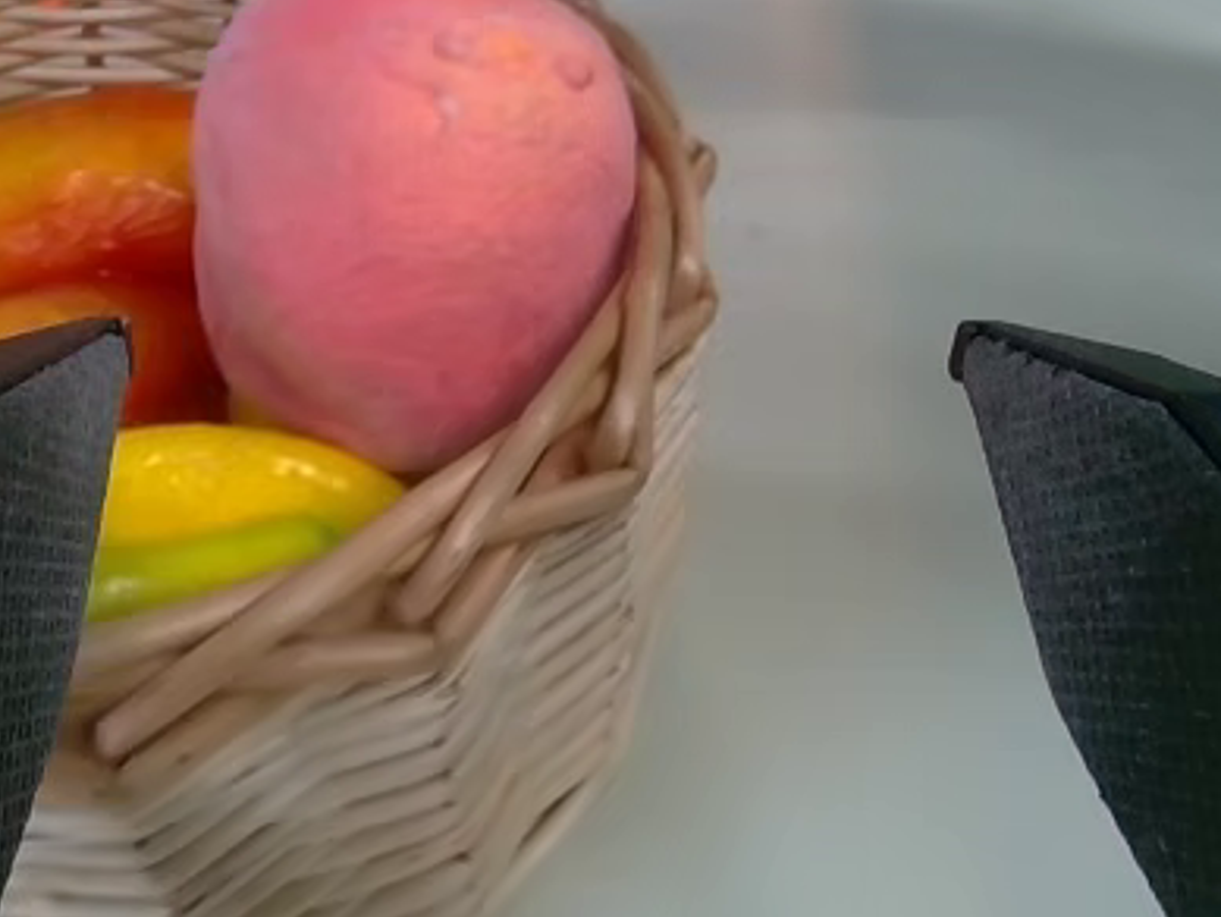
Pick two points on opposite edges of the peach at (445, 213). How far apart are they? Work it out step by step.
Real size ≈ 6.0 cm
Opposite edges: (199, 213), (629, 213)
Size in the image = 629 − 199 = 430 px
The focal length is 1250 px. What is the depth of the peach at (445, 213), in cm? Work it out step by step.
Depth = focal length × real size ÷ size in the image = 1250 × 6.0 ÷ 430 = 17.4 cm
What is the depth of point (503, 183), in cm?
15.9
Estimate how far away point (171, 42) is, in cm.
28.0
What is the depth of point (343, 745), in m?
0.143
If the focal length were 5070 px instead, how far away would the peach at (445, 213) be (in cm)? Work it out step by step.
Depth = focal length × real size ÷ size in the image = 5070 × 6.0 ÷ 430 = 70.7 cm
